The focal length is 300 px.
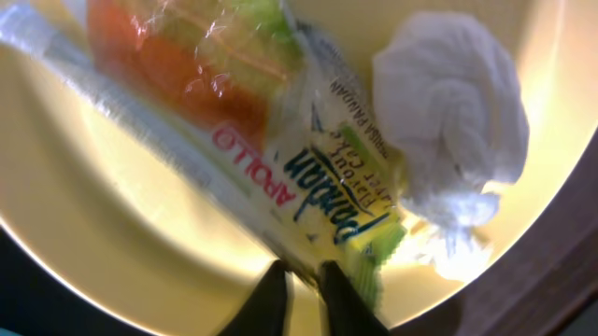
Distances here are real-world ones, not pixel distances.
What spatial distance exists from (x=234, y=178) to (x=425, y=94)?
0.207 ft

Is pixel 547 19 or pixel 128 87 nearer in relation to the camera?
pixel 128 87

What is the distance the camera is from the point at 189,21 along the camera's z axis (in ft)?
0.24

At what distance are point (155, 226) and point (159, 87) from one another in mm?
46

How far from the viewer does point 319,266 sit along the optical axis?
95 millimetres

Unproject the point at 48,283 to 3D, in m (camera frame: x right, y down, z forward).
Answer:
(-0.082, 0.037, 0.097)

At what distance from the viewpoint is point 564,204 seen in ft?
0.54

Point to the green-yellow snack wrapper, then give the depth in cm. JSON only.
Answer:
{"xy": [318, 177], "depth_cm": 9.2}

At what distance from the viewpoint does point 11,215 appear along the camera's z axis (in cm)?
7.2

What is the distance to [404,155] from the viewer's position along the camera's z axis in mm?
98

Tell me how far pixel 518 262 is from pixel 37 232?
21.7 centimetres

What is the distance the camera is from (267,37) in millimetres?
79

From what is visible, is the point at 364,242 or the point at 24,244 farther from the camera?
the point at 364,242

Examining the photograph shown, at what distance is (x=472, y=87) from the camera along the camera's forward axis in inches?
3.66

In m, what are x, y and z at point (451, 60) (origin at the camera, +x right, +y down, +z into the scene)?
(0.046, -0.033, 0.093)

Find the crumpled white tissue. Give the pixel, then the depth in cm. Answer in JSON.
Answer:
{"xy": [458, 122], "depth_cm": 9.3}

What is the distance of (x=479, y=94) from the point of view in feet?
0.30

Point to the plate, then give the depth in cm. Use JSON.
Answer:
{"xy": [104, 215], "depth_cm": 8.9}

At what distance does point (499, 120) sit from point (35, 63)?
12.8 centimetres
